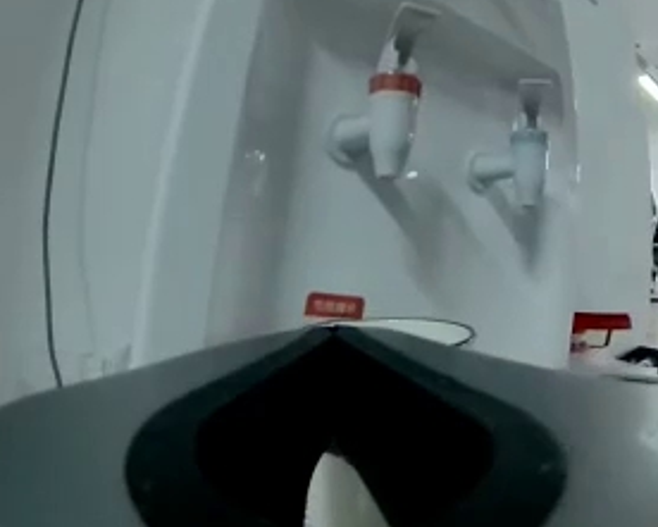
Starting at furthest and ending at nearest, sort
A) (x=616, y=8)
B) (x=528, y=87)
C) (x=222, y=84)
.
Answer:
1. (x=616, y=8)
2. (x=528, y=87)
3. (x=222, y=84)

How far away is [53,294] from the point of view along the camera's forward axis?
1.115 ft

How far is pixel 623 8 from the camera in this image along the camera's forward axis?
96.3 cm

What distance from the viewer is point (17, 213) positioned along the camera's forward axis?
308mm

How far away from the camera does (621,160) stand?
0.911 meters

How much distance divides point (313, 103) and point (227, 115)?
51 mm

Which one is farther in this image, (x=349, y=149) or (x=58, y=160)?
(x=58, y=160)

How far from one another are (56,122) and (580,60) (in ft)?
3.854

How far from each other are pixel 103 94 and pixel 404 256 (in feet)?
1.144

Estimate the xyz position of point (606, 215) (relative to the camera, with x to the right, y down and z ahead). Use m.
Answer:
(0.785, -0.091, 0.868)

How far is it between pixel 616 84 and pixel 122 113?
1372mm

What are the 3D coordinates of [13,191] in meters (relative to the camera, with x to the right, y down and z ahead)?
(-0.327, -0.052, 0.301)

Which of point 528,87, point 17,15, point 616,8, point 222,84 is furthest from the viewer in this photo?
point 616,8

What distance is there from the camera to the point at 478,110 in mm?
224

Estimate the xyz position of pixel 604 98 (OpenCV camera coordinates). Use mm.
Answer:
(844, -446, 841)

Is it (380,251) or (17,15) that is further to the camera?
(17,15)

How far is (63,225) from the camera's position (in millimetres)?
332

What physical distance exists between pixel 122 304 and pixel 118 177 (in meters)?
0.137

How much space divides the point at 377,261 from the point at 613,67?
1300 millimetres

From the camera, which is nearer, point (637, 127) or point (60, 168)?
point (60, 168)

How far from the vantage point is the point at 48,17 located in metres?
0.273

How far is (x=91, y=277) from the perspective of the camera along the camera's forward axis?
35.5 centimetres

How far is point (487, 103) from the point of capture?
0.227m
